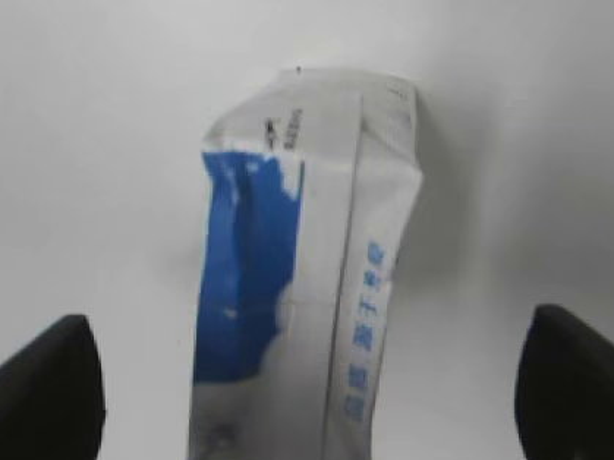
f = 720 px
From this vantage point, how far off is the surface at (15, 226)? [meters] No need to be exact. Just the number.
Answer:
0.21
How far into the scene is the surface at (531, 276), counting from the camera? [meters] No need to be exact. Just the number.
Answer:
0.20
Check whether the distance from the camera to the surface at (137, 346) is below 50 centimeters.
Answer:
Yes.
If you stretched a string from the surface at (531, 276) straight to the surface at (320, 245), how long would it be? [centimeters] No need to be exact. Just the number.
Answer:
11
